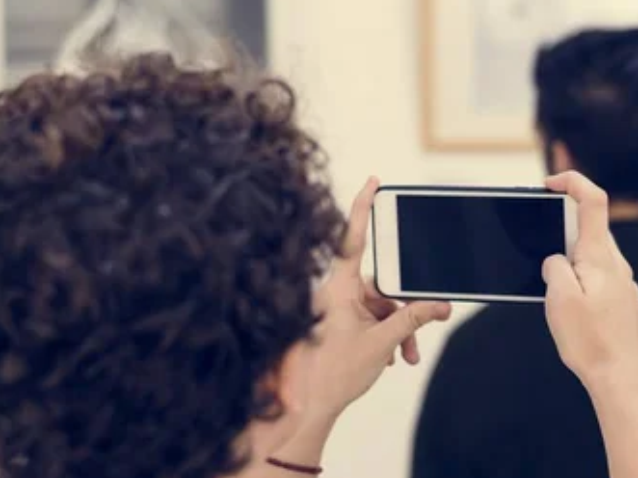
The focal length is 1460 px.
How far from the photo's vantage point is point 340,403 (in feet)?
3.50

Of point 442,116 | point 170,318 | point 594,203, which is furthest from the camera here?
point 442,116

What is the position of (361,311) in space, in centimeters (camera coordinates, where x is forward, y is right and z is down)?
(111, 3, 5)

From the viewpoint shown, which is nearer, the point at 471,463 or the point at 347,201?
the point at 471,463

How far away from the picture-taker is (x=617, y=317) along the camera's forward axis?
3.04ft

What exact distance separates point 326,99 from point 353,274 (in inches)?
44.9

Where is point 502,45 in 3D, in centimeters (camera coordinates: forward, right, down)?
(224, 28, -30)

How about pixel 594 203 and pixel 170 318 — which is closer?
pixel 170 318

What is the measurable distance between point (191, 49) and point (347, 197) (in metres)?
0.33

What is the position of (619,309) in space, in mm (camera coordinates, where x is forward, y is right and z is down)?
(931, 193, 45)

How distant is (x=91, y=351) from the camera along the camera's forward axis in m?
0.76

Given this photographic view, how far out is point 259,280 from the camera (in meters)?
0.77

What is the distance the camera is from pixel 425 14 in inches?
86.7

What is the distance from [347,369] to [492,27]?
4.12 feet

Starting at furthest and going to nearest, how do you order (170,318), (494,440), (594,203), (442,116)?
(442,116) > (494,440) > (594,203) > (170,318)

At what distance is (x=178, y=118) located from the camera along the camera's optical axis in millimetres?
777

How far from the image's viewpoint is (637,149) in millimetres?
1422

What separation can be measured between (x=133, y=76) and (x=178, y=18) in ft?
4.58

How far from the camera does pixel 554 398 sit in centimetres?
142

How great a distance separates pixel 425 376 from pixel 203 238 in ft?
4.99

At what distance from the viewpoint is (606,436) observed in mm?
919

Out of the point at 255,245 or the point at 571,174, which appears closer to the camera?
the point at 255,245

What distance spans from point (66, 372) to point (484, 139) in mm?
1530
